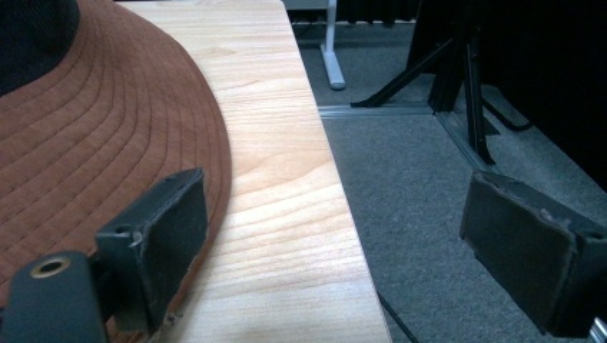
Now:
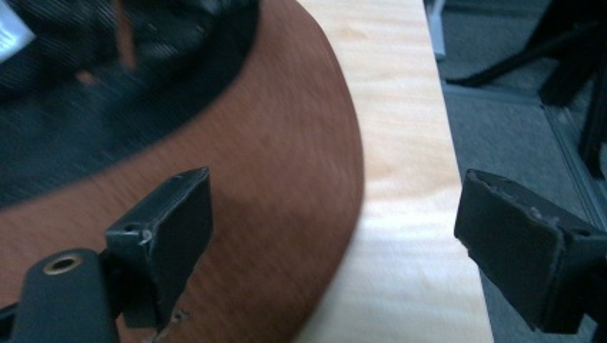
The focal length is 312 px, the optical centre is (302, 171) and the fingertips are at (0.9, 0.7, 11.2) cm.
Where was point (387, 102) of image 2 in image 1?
[259, 104]
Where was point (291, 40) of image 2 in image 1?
[140, 55]
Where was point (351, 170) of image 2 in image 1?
[215, 168]
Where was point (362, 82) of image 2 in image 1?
[231, 89]
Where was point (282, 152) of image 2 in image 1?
[116, 153]
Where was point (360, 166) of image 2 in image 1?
[226, 163]
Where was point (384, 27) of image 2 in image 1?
[251, 43]
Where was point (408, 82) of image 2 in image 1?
[279, 84]
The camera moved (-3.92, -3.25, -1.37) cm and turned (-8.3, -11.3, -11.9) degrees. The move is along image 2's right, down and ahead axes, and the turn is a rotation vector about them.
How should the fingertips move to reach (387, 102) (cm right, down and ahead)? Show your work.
In image 1: (259, 104)
Lens distortion: small
With the camera's turn undone = (259, 104) rotated by (8.3, 11.3, 11.9) degrees = (340, 54)
Disparity in y = 54 - 102 = -48 px
Pixels from centre = 54 - 171 = -117 px
Depth = (focal length · move down - pixels from centre · move ahead) / disparity = (312 · (-3.25) - (-117) · (-1.37)) / (-48) = (-1014 - 160.29) / (-48) = -1174.29 / (-48) = 24.5 cm
Right of the camera = (x - centre x) · depth / focal length = (387 - 302) · 24.5 / 312 = 6.7 cm
Down from the camera = (y - centre y) · depth / focal length = (102 - 171) · 24.5 / 312 = -5.4 cm
Offset = (right, down, depth) - fingertips = (6.7, -5.4, 24.5) - (0.9, 0.7, 11.2) = (5.8, -6.1, 13.3) cm
Between the fingers? no
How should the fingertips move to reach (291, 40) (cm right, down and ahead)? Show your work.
In image 1: (140, 55)
Lens distortion: small
With the camera's turn undone = (140, 55) rotated by (8.3, 11.3, 11.9) degrees = (234, -14)
Disparity in x = 234 - 291 = -57 px
Pixels from centre = 234 - 302 = -68 px
Depth = (focal length · move right - pixels from centre · move ahead) / disparity = (312 · (-3.92) - (-68) · (-1.37)) / (-57) = (-1223.04 - 93.16) / (-57) = -1316.2 / (-57) = 23.1 cm
Right of the camera = (x - centre x) · depth / focal length = (291 - 302) · 23.1 / 312 = -0.8 cm
Down from the camera = (y - centre y) · depth / focal length = (40 - 171) · 23.1 / 312 = -9.7 cm
Offset = (right, down, depth) - fingertips = (-0.8, -9.7, 23.1) - (0.9, 0.7, 11.2) = (-1.7, -10.4, 11.9) cm
Between the fingers? no
